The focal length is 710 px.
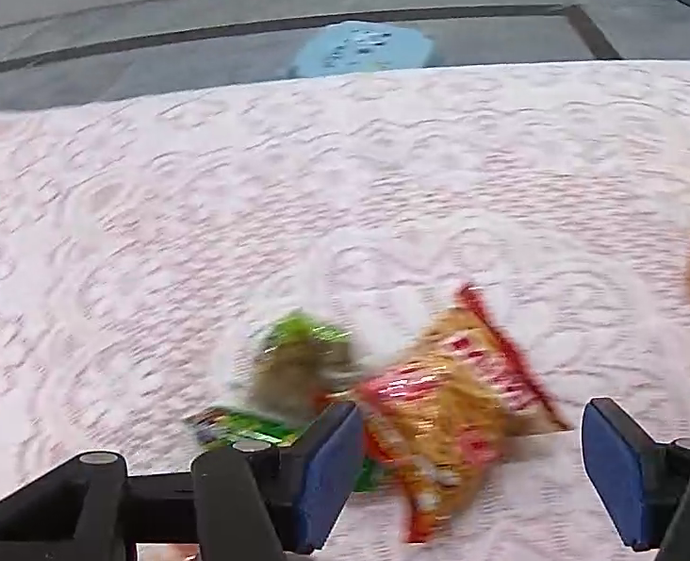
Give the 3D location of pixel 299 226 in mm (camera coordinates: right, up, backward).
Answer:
(-28, 32, -428)

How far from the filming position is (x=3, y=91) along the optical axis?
4.637 ft

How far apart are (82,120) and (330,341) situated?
33.5 cm

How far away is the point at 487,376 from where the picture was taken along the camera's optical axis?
0.956ft

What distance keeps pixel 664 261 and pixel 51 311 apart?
366 mm

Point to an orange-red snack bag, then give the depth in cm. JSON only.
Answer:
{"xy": [460, 411], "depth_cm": 28.6}

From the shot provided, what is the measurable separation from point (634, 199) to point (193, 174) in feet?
0.968

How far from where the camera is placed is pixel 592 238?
40.7 cm

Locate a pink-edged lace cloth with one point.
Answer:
(92, 259)

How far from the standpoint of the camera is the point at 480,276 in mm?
392

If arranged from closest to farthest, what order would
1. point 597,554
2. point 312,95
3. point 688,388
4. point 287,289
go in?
point 597,554, point 688,388, point 287,289, point 312,95

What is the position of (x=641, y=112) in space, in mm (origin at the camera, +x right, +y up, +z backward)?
(225, 130, -496)

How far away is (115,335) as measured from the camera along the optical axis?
37.8 cm

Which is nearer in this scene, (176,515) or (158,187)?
(176,515)

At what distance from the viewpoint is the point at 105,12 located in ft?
5.272

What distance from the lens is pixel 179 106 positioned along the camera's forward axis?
0.525m

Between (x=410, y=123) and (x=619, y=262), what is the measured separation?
185 mm

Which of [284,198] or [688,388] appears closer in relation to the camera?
[688,388]

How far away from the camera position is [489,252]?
404 millimetres

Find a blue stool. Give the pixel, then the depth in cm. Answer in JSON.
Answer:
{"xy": [366, 52], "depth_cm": 107.0}
